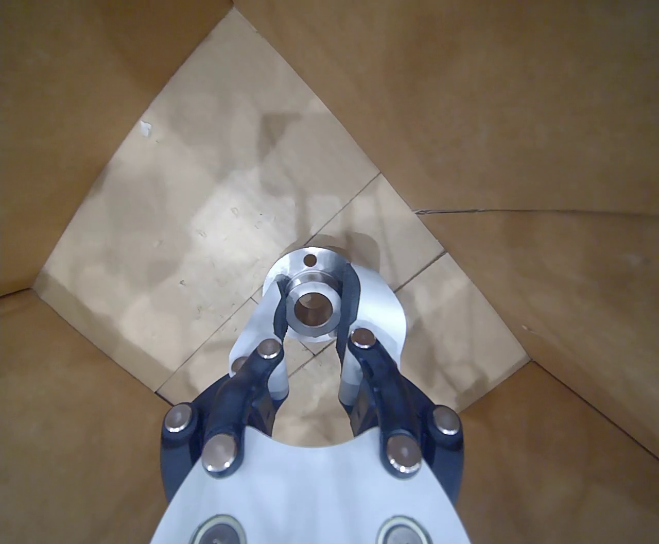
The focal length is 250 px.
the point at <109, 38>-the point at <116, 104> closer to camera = point at <109, 38>
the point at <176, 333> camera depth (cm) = 17.3
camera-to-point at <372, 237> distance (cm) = 15.6
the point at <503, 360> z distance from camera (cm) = 18.1
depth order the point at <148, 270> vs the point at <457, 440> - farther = point at <148, 270>
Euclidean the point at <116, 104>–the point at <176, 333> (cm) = 13.8
